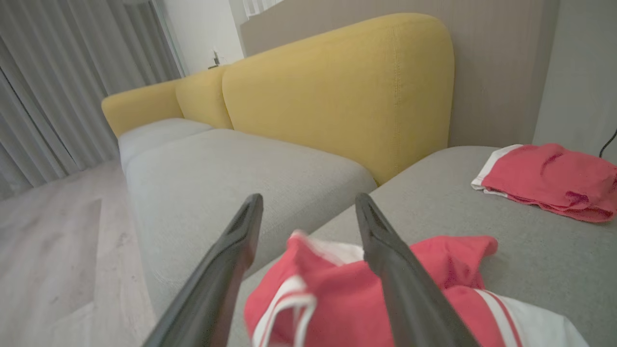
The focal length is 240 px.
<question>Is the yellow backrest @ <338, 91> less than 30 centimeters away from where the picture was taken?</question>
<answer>No.</answer>
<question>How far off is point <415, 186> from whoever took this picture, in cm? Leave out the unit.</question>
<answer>43.1</answer>
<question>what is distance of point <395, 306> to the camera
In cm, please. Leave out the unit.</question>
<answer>6.8</answer>
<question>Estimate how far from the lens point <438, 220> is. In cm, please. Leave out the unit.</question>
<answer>32.9</answer>
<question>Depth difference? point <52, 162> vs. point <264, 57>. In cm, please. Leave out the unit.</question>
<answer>144.4</answer>
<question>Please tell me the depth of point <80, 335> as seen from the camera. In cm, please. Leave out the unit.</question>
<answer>71.6</answer>
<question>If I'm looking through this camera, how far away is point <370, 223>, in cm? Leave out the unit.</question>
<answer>8.7</answer>
